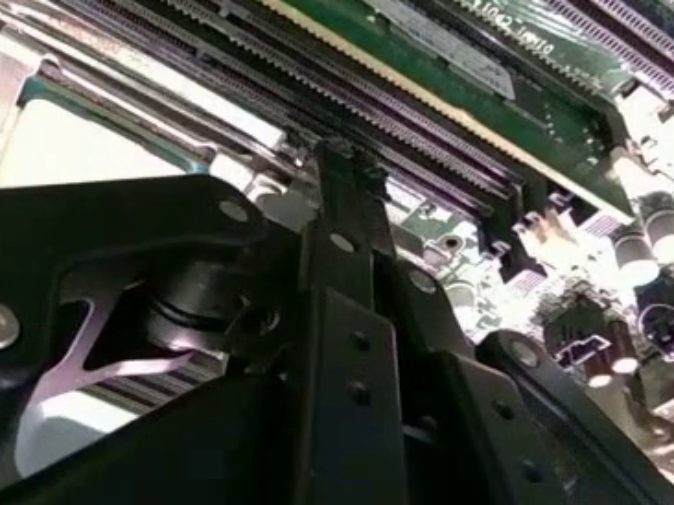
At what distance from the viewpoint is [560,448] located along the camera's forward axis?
10.7cm

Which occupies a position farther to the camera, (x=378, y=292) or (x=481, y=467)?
(x=378, y=292)

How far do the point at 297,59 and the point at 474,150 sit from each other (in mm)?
40

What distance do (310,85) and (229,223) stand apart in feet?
0.161

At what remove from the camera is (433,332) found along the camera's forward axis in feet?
0.365

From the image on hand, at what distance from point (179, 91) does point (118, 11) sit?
2.0cm

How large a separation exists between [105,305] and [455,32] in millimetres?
74

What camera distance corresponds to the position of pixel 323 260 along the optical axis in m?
0.111

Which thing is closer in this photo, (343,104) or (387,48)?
(387,48)

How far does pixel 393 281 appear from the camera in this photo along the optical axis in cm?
12.1

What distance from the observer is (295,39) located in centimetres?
13.5

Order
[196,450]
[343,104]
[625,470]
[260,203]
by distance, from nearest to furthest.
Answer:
[196,450], [625,470], [260,203], [343,104]

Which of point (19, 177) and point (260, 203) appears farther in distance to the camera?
point (19, 177)

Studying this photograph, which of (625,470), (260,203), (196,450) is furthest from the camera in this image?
(260,203)

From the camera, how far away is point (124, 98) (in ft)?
0.482

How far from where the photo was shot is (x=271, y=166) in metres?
0.158

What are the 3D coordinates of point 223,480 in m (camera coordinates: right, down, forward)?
(-0.011, 0.022, 0.071)

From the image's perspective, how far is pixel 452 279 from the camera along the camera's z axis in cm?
18.3

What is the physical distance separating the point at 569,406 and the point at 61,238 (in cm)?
7.6

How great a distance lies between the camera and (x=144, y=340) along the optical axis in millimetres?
108

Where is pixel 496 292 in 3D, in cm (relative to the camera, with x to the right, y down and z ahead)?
(3.9, 1.0, 18.6)

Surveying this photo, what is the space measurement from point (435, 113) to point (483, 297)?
0.189 ft

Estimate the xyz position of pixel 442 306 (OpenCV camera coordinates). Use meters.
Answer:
(0.017, 0.009, 0.122)
